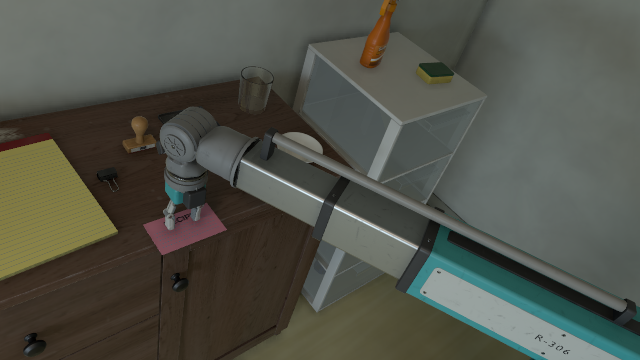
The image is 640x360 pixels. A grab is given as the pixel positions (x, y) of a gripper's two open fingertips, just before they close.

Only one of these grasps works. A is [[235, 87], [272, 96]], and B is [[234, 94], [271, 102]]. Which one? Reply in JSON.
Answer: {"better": "A", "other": "slips"}

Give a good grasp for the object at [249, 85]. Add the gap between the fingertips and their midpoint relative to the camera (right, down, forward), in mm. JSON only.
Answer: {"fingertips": [[236, 88], [270, 96]], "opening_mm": 83, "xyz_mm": [-159, -209, 1129]}

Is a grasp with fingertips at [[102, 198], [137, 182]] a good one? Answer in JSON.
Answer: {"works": false, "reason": "slips"}

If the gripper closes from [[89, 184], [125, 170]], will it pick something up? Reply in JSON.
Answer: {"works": true}

